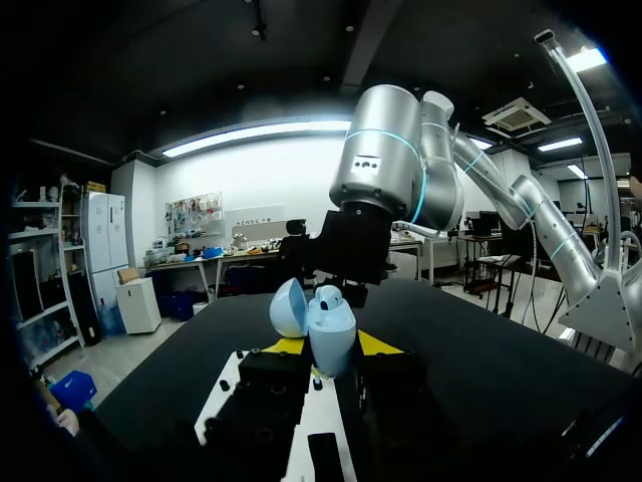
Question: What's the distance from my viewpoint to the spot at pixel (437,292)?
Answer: The depth is 53 centimeters.

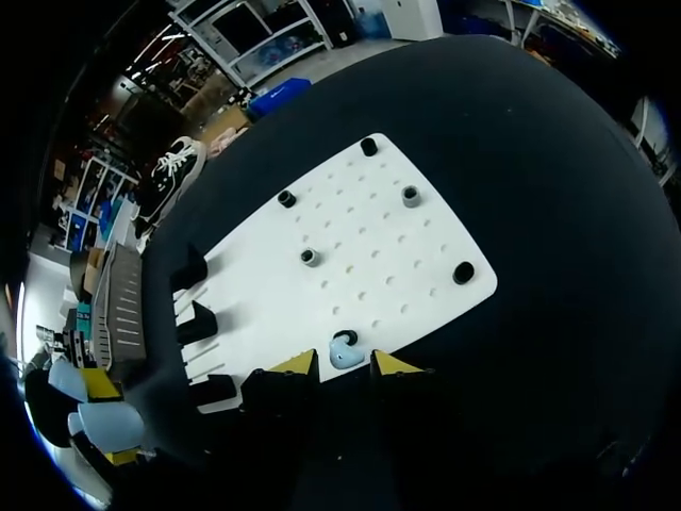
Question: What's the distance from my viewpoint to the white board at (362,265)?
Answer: The depth is 15 centimeters.

